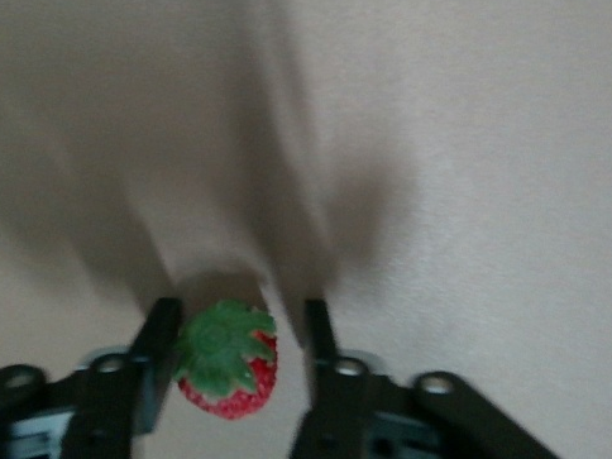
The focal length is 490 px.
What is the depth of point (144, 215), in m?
0.146
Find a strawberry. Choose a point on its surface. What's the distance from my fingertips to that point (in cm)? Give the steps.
Where the fingertips would meet: at (240, 346), depth: about 16.4 cm
Strawberry: at (225, 345), depth: about 13.0 cm
Forward = object depth - fingertip depth = 13.0 - 16.4 = -3.4 cm
Right of the fingertips: about -0.2 cm
Down from the fingertips: about -1.3 cm
Distance = sqrt(forward^2 + right^2 + down^2) = sqrt((-3.4)^2 + (-0.2)^2 + (-1.3)^2) = 3.6 cm
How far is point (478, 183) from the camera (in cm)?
14.0
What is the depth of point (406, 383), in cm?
15.9
